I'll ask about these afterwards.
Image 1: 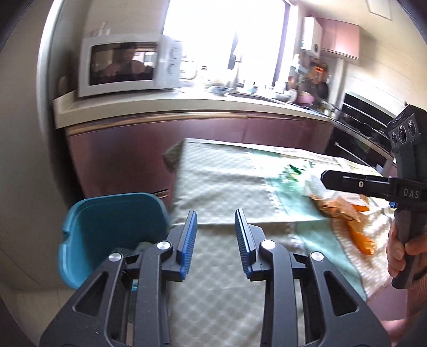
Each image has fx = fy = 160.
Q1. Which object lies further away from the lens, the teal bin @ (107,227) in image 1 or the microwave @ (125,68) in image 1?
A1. Of the teal bin @ (107,227) in image 1 and the microwave @ (125,68) in image 1, the one with the larger depth is the microwave.

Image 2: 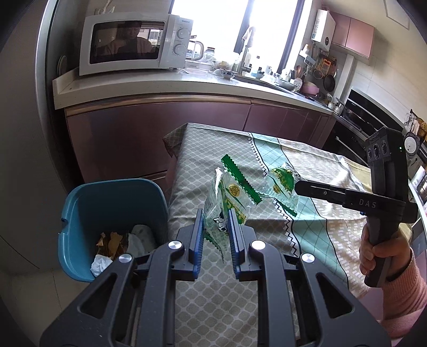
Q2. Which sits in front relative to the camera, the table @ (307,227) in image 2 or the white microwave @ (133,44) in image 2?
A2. The nearer to the camera, of the table @ (307,227) in image 2 and the white microwave @ (133,44) in image 2, is the table.

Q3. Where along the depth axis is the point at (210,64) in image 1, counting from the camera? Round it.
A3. Looking through the camera, the point at (210,64) in image 1 is about 110 centimetres away.

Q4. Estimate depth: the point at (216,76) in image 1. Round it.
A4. The point at (216,76) in image 1 appears at a camera distance of 105 centimetres.

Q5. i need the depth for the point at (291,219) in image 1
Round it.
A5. The point at (291,219) in image 1 has a depth from the camera of 23 centimetres.

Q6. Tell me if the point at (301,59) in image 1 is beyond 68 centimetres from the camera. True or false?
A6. true

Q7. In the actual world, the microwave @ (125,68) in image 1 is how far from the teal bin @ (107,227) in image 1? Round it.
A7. The Euclidean distance from the microwave @ (125,68) in image 1 to the teal bin @ (107,227) in image 1 measures 58 centimetres.

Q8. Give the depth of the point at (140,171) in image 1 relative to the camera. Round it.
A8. The point at (140,171) in image 1 lies at roughly 55 centimetres from the camera.

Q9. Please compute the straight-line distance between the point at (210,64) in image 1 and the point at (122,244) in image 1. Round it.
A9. Measured point to point, the point at (210,64) in image 1 and the point at (122,244) in image 1 are 131 centimetres apart.

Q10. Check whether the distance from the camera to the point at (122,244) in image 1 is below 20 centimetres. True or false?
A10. false

